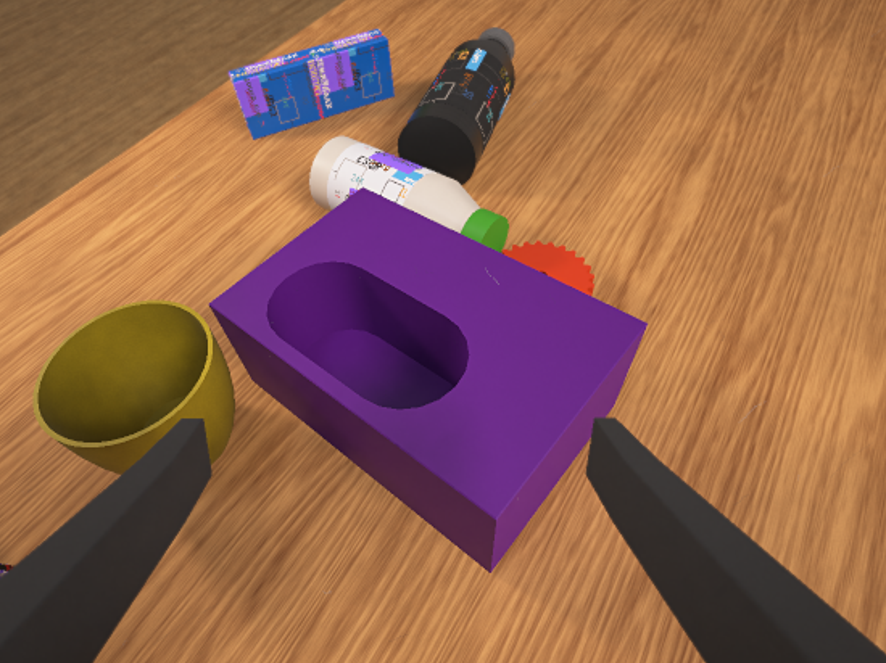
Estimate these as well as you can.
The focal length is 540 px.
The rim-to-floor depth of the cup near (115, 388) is 55mm.
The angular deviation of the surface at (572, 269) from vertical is 90 deg.
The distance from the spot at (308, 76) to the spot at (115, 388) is 271mm.
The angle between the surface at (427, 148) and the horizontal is 90 deg.
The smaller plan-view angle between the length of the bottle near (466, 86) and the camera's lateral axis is 72 deg.
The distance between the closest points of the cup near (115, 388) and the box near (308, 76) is 221mm.
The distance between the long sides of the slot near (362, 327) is 48mm.
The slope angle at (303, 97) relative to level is 90 deg.
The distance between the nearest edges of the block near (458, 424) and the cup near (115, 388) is 6mm.
